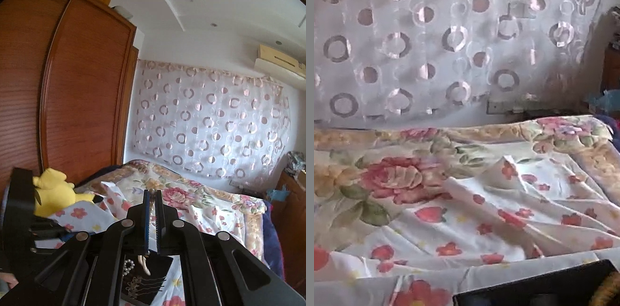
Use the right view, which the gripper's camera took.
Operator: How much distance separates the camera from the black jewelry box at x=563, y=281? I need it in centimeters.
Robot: 24.4 cm
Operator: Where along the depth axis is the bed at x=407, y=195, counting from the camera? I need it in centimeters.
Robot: 93.7 cm
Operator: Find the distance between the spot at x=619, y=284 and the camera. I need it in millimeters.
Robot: 232 mm
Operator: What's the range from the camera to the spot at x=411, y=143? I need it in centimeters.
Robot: 123.1 cm
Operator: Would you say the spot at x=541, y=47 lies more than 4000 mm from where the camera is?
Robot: no
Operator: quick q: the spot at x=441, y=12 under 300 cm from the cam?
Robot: yes
